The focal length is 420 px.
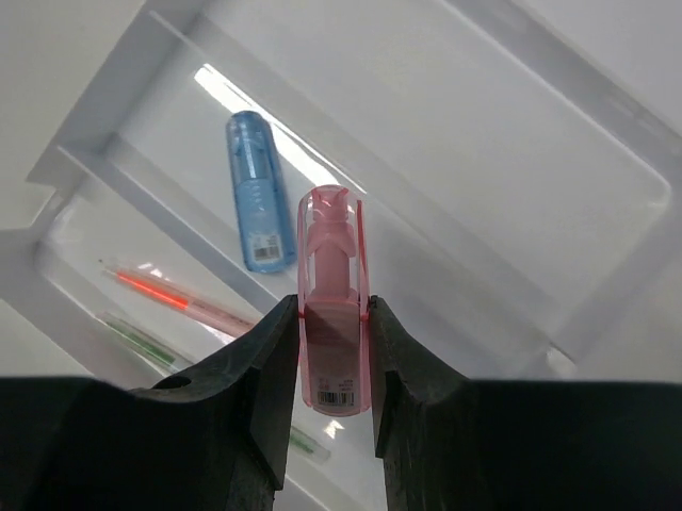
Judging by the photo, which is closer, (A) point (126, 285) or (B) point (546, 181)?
(B) point (546, 181)

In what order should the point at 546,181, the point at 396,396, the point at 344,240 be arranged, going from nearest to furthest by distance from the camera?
the point at 396,396
the point at 344,240
the point at 546,181

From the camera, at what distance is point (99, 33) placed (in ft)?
0.758

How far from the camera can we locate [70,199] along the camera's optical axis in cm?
23.7

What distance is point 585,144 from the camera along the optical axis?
0.702 feet

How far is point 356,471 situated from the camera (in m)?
0.237

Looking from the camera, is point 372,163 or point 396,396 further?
point 372,163

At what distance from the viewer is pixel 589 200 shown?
216mm

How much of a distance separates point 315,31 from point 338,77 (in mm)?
27

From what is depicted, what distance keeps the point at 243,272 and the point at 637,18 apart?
241 mm

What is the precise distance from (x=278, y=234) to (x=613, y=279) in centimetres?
17.7

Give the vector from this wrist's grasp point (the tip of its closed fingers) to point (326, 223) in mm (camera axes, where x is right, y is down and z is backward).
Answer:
(-3, -30, -4)

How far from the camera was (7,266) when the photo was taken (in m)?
0.228

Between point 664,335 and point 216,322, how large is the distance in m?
0.243

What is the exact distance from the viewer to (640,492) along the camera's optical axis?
29 mm

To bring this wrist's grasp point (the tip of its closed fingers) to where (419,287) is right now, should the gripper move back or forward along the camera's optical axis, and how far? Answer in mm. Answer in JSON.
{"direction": "forward", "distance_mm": 77}

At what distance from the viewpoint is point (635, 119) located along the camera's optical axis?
210 mm

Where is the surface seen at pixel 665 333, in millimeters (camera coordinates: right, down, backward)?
(168, 43, -221)

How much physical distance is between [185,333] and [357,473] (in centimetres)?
12.6

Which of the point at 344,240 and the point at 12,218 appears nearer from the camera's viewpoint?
the point at 344,240

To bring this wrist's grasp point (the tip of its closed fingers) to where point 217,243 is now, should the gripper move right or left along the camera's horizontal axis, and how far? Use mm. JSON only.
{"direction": "left", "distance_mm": 67}

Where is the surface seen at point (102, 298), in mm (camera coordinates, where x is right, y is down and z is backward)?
(-143, 27, -240)

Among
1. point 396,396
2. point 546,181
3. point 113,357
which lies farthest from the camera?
point 113,357

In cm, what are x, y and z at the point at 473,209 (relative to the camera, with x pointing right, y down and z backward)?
(6.5, -2.3, -22.0)

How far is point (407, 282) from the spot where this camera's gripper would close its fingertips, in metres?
0.085

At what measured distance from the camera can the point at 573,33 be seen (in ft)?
0.691

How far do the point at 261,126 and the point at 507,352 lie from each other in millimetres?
179
